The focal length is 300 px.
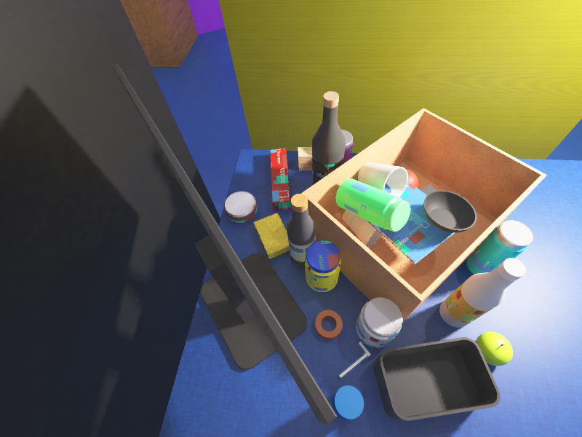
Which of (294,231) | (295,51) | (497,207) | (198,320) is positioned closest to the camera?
(294,231)

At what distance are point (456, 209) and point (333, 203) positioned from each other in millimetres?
268

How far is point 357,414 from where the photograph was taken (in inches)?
19.05

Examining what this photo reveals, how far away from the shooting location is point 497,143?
3.295 feet

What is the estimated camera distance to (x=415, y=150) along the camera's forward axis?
0.841 meters

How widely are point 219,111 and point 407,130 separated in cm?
164.2

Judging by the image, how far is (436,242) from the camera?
610 millimetres

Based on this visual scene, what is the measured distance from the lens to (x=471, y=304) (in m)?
0.531

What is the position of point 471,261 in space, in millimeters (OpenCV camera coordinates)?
(401, 96, 671)

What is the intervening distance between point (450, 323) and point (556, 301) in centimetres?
23.8

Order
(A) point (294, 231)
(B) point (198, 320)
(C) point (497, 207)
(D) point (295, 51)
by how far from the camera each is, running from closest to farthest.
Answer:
(A) point (294, 231) < (B) point (198, 320) < (C) point (497, 207) < (D) point (295, 51)

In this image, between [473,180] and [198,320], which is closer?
[198,320]

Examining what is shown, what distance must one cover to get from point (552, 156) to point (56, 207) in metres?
2.216

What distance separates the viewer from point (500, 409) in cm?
54.4

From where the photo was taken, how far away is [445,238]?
61.1cm

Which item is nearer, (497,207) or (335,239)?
(335,239)

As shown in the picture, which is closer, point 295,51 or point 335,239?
point 335,239

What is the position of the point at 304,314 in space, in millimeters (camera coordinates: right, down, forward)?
(29, 206, 651)

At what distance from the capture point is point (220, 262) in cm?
42.9

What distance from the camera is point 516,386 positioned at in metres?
0.561

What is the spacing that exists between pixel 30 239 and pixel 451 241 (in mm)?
840

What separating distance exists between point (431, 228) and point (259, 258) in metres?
0.389

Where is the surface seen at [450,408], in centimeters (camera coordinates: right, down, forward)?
(28.9, 34.3, 54.7)
